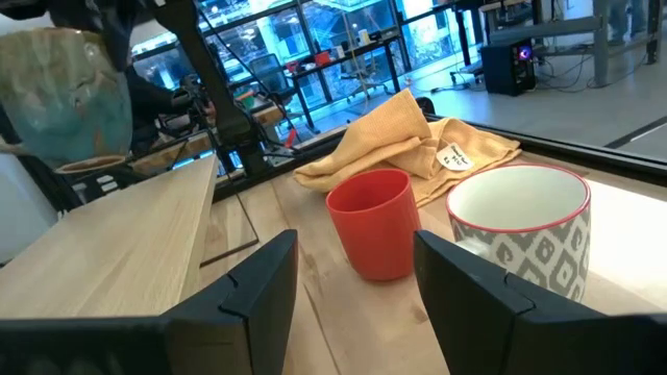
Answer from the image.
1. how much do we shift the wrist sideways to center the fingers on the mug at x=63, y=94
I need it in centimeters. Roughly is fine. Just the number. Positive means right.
-25
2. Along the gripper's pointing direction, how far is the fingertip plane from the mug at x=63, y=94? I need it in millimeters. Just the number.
209
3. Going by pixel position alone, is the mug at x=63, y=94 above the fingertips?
yes
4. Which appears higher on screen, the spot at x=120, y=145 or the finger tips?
the spot at x=120, y=145
